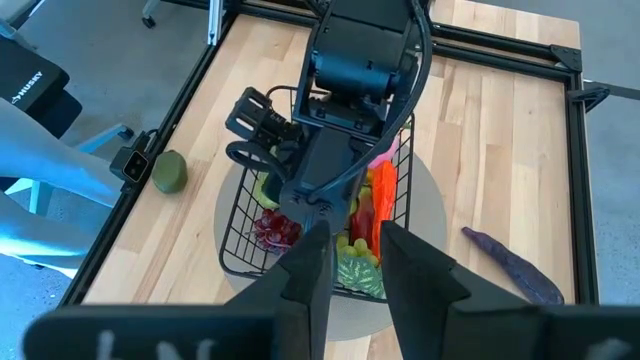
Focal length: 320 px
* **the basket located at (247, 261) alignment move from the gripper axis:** Left by 123 mm, down by 244 mm.
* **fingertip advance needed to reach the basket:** 332 mm.
